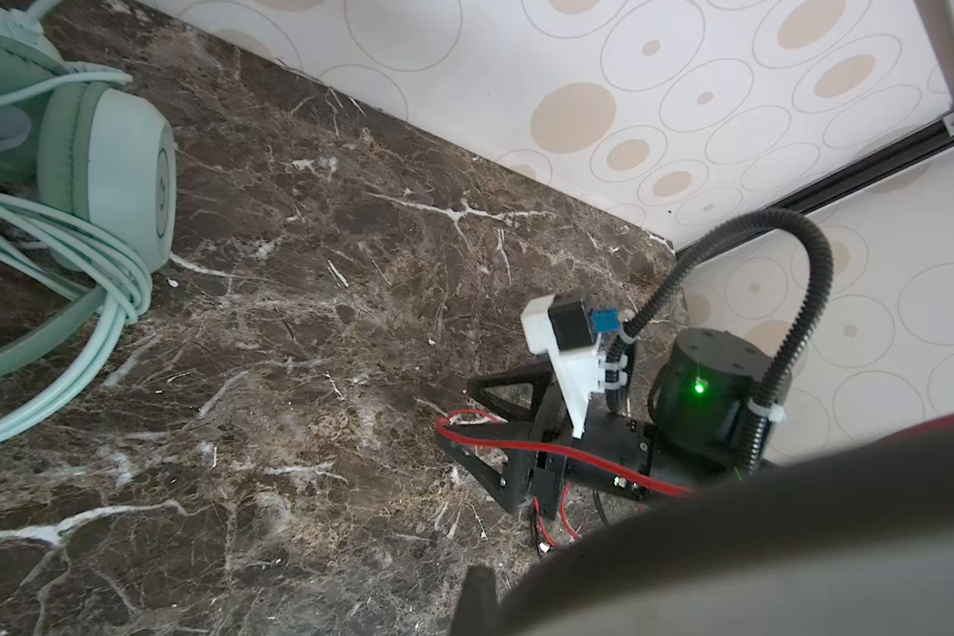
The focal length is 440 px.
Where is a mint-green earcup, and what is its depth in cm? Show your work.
Location: (74, 102)
Edge pixels: (58, 209), (78, 84)
Span in pixels = √((78 - 58)² + (209 - 84)²) = 127 px
Real span ≈ 6.3 cm
Depth = focal length · real span / span in pixels = 440 · 6.3 / 127 = 21.8 cm
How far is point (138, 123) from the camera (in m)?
0.240
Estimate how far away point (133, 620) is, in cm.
25.4
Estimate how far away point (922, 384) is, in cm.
60.5
